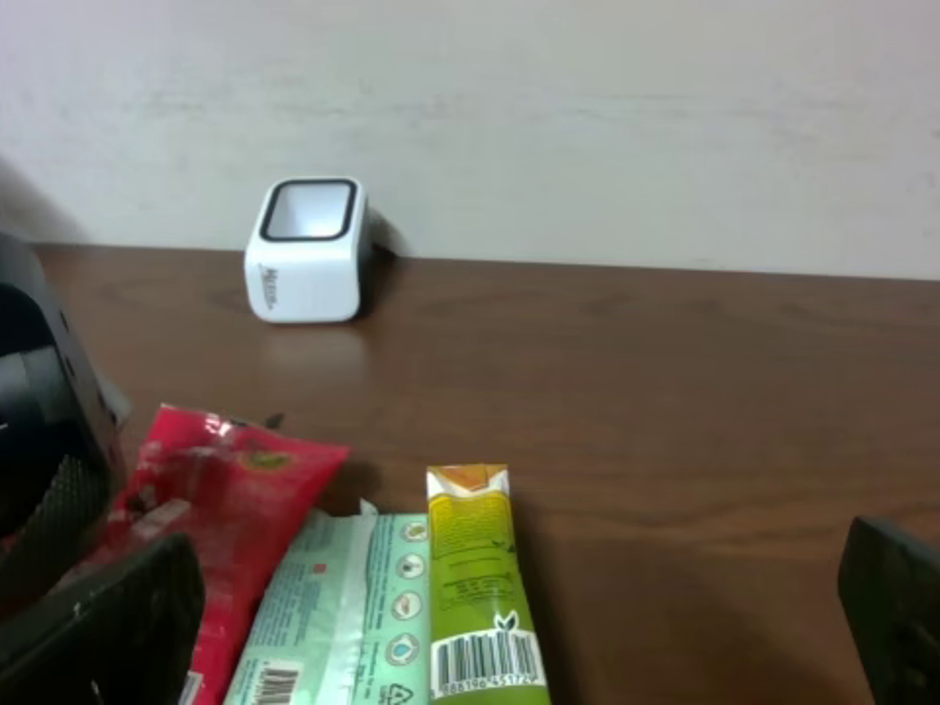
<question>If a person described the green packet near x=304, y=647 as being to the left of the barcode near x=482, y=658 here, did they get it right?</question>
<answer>yes</answer>
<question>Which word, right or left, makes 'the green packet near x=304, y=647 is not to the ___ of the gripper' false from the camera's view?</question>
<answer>left</answer>
